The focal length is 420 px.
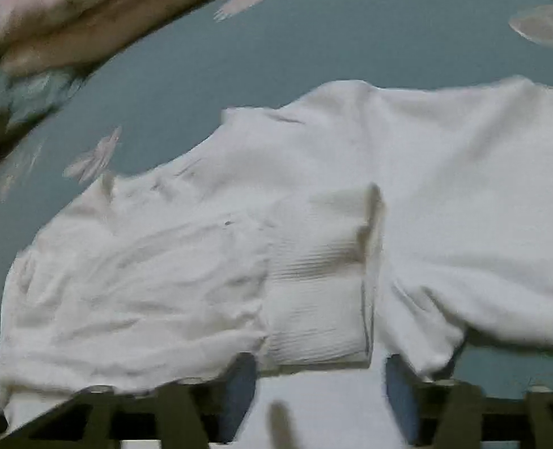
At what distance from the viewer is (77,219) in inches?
15.05

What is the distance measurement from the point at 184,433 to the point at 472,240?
13.9 centimetres

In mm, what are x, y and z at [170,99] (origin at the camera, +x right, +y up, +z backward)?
(-118, 138, -441)

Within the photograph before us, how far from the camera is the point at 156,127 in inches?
16.52

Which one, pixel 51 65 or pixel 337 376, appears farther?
pixel 51 65

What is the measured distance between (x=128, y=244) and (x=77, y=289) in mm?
66

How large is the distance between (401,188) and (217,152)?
5.69 inches

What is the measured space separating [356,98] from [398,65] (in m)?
0.06

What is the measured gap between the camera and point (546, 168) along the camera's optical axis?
0.16 m

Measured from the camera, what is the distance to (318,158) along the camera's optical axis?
0.771 ft

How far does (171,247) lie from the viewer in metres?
0.28

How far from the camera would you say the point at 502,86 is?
192 millimetres

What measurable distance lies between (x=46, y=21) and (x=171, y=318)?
77.9 centimetres

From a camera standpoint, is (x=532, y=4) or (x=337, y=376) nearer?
(x=337, y=376)

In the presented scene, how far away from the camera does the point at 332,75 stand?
303 millimetres

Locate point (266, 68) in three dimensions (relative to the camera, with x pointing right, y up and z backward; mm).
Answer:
(-11, 140, -363)

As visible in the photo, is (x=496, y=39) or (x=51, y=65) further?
(x=51, y=65)

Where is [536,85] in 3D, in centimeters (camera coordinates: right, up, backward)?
(13.3, 7.7, -18.2)

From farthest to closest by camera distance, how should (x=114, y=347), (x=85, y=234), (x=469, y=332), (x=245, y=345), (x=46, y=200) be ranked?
(x=46, y=200), (x=85, y=234), (x=114, y=347), (x=245, y=345), (x=469, y=332)

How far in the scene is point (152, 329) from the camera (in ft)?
0.80

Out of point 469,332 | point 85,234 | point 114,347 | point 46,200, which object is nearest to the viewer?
point 469,332

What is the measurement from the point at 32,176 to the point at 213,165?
0.50 meters

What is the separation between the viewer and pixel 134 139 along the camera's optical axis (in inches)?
17.05
